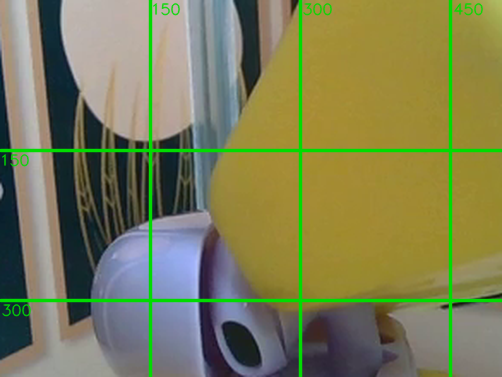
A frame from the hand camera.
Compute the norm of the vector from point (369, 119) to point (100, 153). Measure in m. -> Roughly 0.663 meters in a straight line.
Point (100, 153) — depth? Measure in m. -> Estimated at 0.697 meters.
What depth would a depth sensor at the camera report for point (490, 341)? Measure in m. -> Maybe 0.702 meters.
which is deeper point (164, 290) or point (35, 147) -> It's point (35, 147).
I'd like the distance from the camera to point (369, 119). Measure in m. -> It's roughly 0.054 meters from the lens.
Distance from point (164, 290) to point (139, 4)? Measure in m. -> Approximately 0.696 meters.
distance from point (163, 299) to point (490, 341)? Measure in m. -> Around 0.702 meters.
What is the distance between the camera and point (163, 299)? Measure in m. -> 0.070 meters.
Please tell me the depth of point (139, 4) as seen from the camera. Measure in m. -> Point (139, 4) sits about 0.726 meters away.
